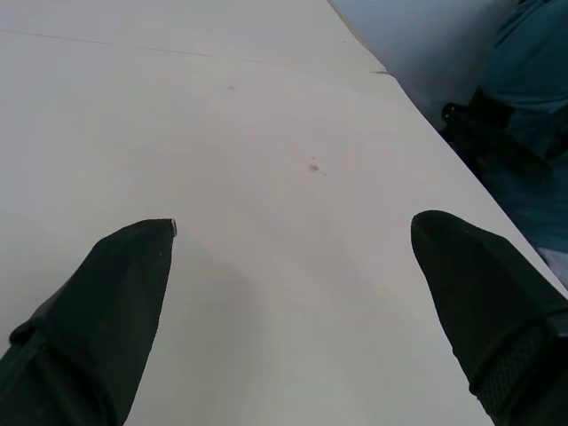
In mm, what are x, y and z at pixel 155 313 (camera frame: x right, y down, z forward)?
(-30, 25, 85)

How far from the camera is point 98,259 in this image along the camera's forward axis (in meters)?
0.070

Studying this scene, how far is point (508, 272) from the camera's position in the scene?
0.066m

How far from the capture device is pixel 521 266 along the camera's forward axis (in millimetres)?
66

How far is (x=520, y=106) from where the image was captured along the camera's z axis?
76.8 centimetres

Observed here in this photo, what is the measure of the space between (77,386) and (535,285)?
83mm

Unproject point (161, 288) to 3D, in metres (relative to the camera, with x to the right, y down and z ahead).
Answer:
(-0.031, 0.020, 0.092)

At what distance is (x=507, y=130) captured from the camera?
856 mm

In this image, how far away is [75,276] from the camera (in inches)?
2.57

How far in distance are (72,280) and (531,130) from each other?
1025mm

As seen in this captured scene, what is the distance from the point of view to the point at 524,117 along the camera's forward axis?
2.753 ft

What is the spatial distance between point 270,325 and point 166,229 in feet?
0.225

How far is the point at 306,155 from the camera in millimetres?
254

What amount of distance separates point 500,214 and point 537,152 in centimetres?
76.1

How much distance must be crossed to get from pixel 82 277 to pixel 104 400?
0.074 ft

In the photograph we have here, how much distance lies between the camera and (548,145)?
82.0cm

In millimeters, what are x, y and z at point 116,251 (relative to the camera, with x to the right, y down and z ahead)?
(-34, 8, 73)
